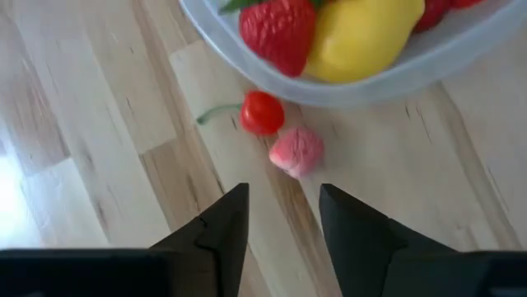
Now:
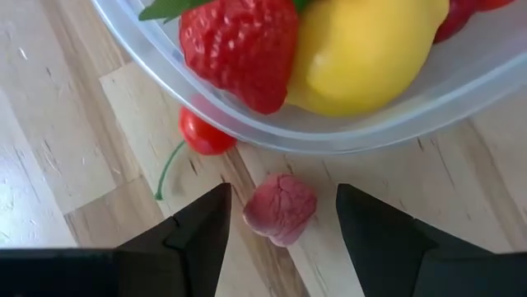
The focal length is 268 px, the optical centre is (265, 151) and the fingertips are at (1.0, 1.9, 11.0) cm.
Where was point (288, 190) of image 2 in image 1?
[303, 137]
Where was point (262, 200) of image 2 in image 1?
[284, 143]
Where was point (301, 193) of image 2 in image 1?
[313, 140]
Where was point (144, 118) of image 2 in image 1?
[199, 85]
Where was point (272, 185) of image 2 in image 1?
[292, 133]
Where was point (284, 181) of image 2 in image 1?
[301, 131]
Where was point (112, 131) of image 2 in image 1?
[175, 94]
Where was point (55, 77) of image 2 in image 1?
[136, 54]
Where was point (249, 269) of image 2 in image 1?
[271, 199]
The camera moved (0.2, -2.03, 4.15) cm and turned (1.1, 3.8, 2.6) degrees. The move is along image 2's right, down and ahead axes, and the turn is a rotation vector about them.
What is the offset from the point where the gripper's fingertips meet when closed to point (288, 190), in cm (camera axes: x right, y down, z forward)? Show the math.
In image 1: (303, 137)
Lens distortion: small
With the camera's turn undone = (303, 137) rotated by (-1.1, -3.8, -2.6) degrees = (284, 141)
Disparity in y = 141 - 190 = -49 px
Pixels from centre = 141 - 151 = -10 px
Depth = (focal length · move down - pixels from centre · move ahead) / disparity = (268 · (-2.03) - (-10) · 4.15) / (-49) = (-544.04 - (-41.5)) / (-49) = -502.54 / (-49) = 10.3 cm
Right of the camera = (x - centre x) · depth / focal length = (288 - 265) · 10.3 / 268 = 0.9 cm
Down from the camera = (y - centre y) · depth / focal length = (190 - 151) · 10.3 / 268 = 1.5 cm
Offset = (right, down, depth) - fingertips = (0.9, 1.5, 10.3) - (1.0, 1.9, 11.0) = (-0.1, -0.4, -0.7) cm
Between the fingers? yes
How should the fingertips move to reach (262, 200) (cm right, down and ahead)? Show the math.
In image 1: (284, 143)
Lens distortion: small
With the camera's turn undone = (284, 143) rotated by (-1.1, -3.8, -2.6) degrees = (266, 148)
Disparity in y = 148 - 200 = -52 px
Pixels from centre = 148 - 151 = -3 px
Depth = (focal length · move down - pixels from centre · move ahead) / disparity = (268 · (-2.03) - (-3) · 4.15) / (-52) = (-544.04 - (-12.45)) / (-52) = -531.59 / (-52) = 10.2 cm
Right of the camera = (x - centre x) · depth / focal length = (262 - 265) · 10.2 / 268 = -0.1 cm
Down from the camera = (y - centre y) · depth / focal length = (200 - 151) · 10.2 / 268 = 1.9 cm
Offset = (right, down, depth) - fingertips = (-0.1, 1.9, 10.2) - (1.0, 1.9, 11.0) = (-1.1, 0.0, -0.8) cm
Between the fingers? yes
